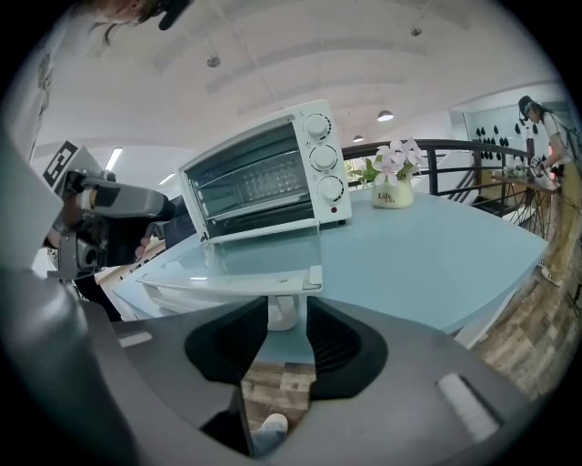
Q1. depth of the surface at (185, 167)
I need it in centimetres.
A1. 29.9 centimetres

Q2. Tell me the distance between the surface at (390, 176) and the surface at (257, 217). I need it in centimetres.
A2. 35.7 centimetres

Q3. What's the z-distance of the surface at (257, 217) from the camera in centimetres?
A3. 38.7 centimetres

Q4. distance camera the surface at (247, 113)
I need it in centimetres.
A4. 356.5 centimetres

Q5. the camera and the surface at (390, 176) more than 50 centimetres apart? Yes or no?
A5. no

